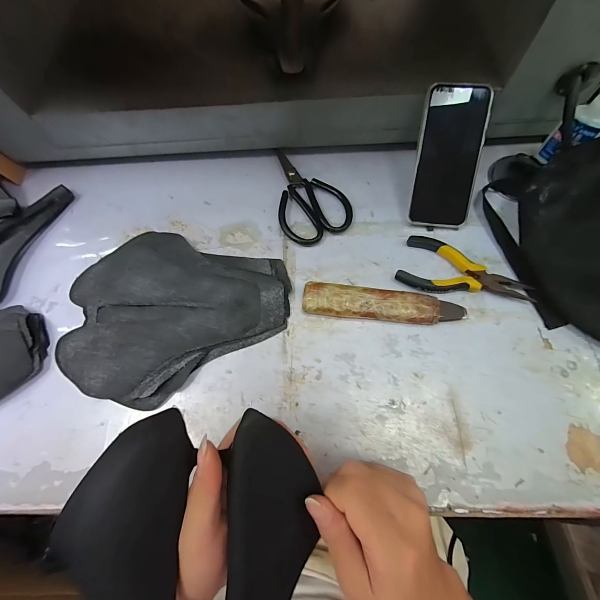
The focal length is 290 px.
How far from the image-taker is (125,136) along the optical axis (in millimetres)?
414

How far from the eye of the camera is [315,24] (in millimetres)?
402

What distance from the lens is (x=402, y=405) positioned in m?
0.322

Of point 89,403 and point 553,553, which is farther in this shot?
point 553,553

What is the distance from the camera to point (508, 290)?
35.3cm

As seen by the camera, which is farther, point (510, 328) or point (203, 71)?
point (203, 71)

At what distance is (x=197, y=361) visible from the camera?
1.142 ft

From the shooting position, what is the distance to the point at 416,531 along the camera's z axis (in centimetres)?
19.1

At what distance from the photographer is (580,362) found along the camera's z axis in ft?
1.074

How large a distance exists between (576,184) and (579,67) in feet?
0.491

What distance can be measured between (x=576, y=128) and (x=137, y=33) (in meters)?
0.614

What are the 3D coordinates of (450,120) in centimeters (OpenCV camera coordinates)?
(18.6, -22.1, 36.4)

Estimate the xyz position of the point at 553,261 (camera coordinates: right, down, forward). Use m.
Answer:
(0.287, -0.044, 0.335)

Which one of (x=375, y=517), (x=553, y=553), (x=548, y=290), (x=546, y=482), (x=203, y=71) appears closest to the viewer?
(x=375, y=517)

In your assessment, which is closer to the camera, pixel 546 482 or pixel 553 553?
pixel 546 482

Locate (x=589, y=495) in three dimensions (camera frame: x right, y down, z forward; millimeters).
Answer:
(279, 188, 284)

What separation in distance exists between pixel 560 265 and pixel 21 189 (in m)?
0.757

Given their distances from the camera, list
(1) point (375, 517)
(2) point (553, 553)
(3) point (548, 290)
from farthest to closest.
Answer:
(2) point (553, 553), (3) point (548, 290), (1) point (375, 517)

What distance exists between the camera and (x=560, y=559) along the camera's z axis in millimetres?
803

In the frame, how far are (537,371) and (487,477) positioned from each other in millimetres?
129

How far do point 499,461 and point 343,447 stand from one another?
0.158 m

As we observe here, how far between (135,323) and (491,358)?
421 millimetres

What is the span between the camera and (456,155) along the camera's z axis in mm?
373
